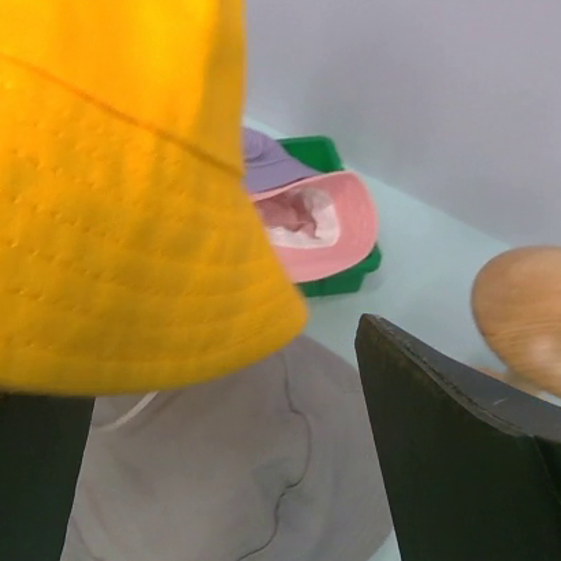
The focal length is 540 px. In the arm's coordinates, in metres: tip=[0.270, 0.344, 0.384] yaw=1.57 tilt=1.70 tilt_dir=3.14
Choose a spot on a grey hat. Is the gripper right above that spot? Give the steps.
Grey hat: at (240, 483)
Where the gripper would land: (242, 503)
Gap right in the picture ≈ -0.001 m
Gap up in the picture ≈ 0.007 m
Picture right, in the arm's axes = (cos(yaw), sin(yaw)) = (cos(1.57), sin(1.57)) = (0.001, 1.000)
Picture up, in the arm's axes = (-sin(yaw), cos(yaw)) = (-1.000, 0.001)
Move = gap right · picture right + gap up · picture up = -0.001 · (0.001, 1.000) + 0.007 · (-1.000, 0.001) = (-0.007, -0.001) m
New position = tip + move = (0.270, 0.344) + (-0.007, -0.001) = (0.263, 0.343) m
Distance to move = √((-0.007)² + (-0.001)²) = 0.007 m
Lined up (within 0.02 m)? 0.007 < 0.02, so yes
